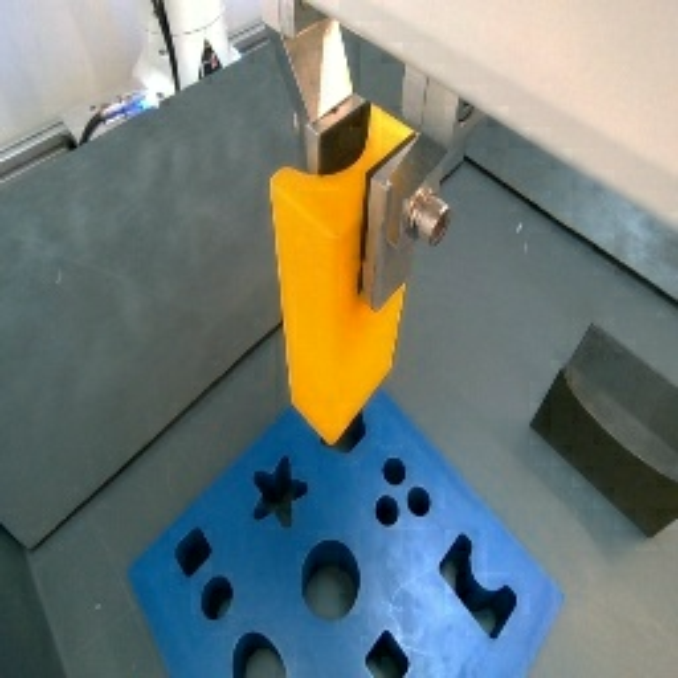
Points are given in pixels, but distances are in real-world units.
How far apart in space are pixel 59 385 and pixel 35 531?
0.101 m

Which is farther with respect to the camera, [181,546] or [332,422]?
[181,546]

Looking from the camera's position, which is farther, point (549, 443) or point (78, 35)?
point (78, 35)

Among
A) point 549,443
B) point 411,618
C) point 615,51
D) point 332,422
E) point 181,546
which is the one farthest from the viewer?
point 549,443

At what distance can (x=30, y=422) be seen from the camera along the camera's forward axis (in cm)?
33.7

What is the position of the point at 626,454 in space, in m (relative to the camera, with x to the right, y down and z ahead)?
(0.245, 0.070, 0.341)

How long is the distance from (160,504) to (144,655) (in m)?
0.093

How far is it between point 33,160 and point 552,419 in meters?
0.799

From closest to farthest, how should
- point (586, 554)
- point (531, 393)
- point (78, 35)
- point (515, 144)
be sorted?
1. point (586, 554)
2. point (531, 393)
3. point (515, 144)
4. point (78, 35)

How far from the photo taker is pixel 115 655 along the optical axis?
12.74 inches

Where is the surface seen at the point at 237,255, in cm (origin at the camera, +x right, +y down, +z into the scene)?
(-9.4, -6.5, 41.4)

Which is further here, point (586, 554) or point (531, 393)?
point (531, 393)

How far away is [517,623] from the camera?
286 millimetres

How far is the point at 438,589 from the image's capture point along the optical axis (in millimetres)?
298

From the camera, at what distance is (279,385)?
439 millimetres

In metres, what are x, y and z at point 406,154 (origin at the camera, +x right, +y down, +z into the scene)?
(0.020, -0.038, 0.111)

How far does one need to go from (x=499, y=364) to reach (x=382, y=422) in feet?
0.546

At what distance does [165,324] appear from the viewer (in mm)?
384

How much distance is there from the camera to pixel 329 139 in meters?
0.124

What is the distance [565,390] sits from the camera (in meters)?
0.362

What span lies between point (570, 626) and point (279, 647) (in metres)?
0.232

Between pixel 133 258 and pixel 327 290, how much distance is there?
0.285m

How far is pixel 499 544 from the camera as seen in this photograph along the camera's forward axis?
31.2 cm
